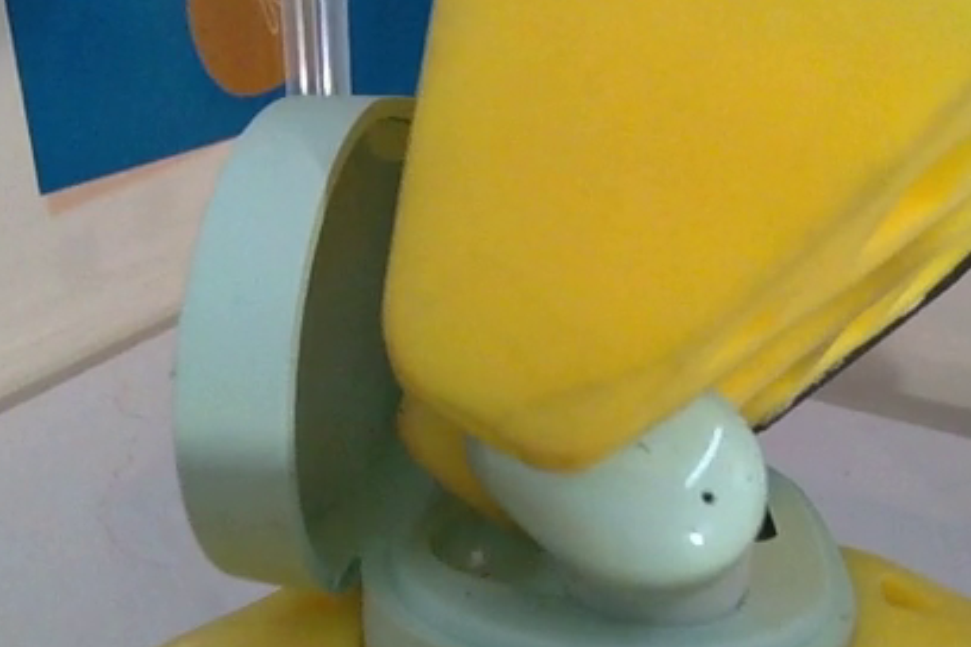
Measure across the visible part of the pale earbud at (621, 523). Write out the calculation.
Actual size ≈ 1.5 cm
Opposite edges: (537, 540), (766, 496)
Size in the image = sqrt((766 - 537)^2 + (540 - 496)^2) = 233 px
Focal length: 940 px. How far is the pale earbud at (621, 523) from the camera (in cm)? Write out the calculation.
Depth = focal length * actual size / size in the image = 940 * 1.5 / 233 = 6.1 cm
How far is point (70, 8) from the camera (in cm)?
62.8
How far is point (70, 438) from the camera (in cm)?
59.0
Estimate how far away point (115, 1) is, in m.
0.66
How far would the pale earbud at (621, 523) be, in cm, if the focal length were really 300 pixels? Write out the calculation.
Depth = focal length * actual size / size in the image = 300 * 1.5 / 233 = 1.9 cm
